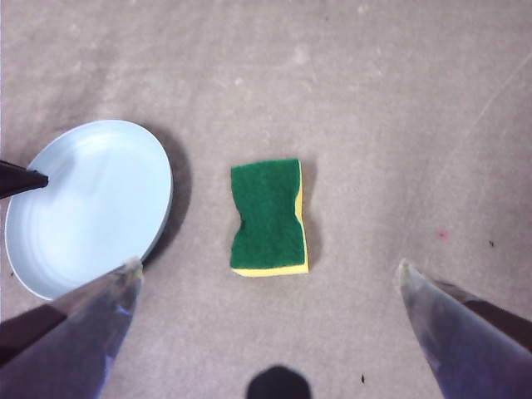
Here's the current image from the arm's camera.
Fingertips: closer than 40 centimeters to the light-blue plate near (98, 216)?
Yes.
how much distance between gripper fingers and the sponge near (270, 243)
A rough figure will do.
Roughly 19 centimeters.
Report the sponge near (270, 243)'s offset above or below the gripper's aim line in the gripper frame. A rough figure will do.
Down by 8 centimeters.
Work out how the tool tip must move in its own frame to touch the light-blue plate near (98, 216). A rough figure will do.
Left by 19 centimeters; down by 10 centimeters; forward by 26 centimeters.
